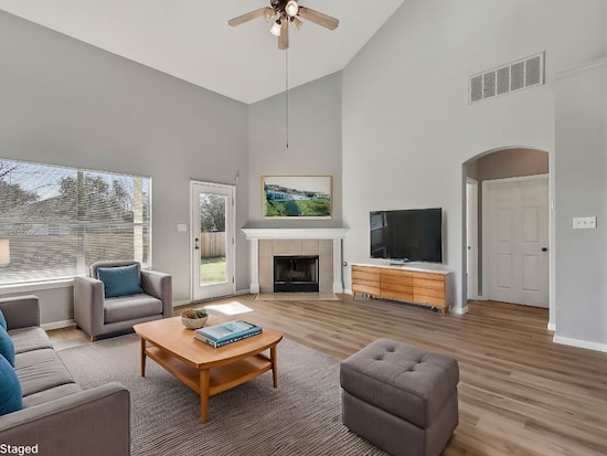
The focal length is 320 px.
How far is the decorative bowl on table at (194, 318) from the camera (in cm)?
266.8
